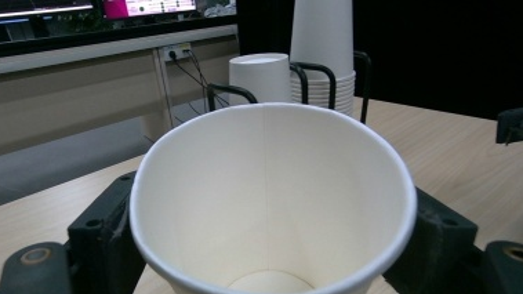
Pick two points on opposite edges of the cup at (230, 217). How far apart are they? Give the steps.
Real size ~ 6.0 cm
Opposite edges: (130, 217), (414, 217)
Size in the image = 414 - 130 = 284 px
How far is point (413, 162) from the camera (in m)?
0.365
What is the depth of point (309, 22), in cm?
29.8
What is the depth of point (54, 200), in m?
0.367
